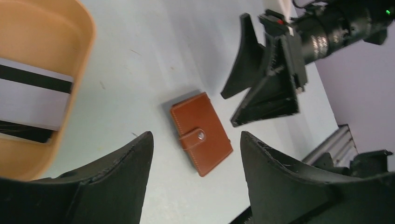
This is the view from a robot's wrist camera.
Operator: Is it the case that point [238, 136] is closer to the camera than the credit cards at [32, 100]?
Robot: nope
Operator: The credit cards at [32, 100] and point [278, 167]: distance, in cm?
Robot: As the crow flies, the credit cards at [32, 100] to point [278, 167] is 21.6 centimeters.
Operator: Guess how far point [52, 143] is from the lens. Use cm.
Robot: The range from the camera to point [52, 143] is 18.9 centimeters.
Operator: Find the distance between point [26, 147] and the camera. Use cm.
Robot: The distance between the lens and point [26, 147] is 18.1 centimeters.
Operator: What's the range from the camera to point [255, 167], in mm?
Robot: Point [255, 167] lies at roughly 110 millimeters from the camera.
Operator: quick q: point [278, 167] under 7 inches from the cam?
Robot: yep
